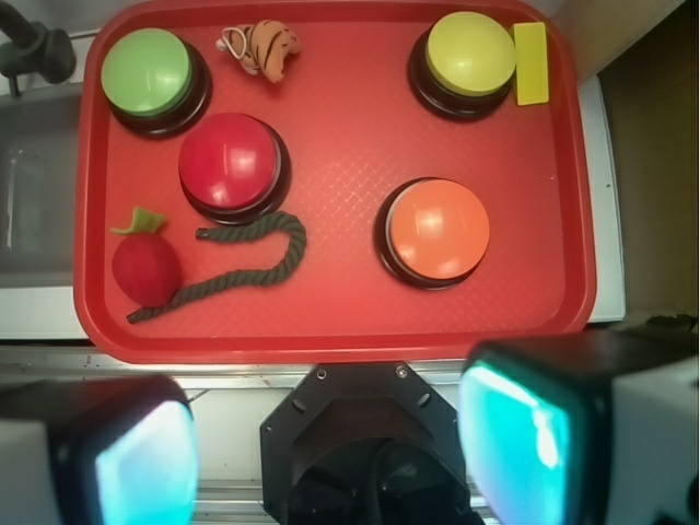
Q1. what depth is pixel (539, 144) at
No need to be exact. Use a full sentence.
A1. Pixel (539, 144) appears at a camera distance of 29 centimeters.

Q2. Depth reading at the orange button seen at (440, 229)? No need to be exact. Use a full sentence.
A2. Seen from the camera, the orange button seen at (440, 229) lies at a depth of 25 centimeters.

Q3. i need the depth for pixel (205, 131)
No need to be exact. Use a full sentence.
A3. Relative to the camera, pixel (205, 131) sits at a depth of 25 centimeters.

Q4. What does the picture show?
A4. A gripper's view of a red tray holding four colored dome buttons, a dark green rope, a small striped toy, a round red toy with a green top, and a yellow block.

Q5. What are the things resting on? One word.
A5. Tray

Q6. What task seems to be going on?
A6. The gripper seems to be positioned to press a button or pick up an object, though it isn't touching any yet.

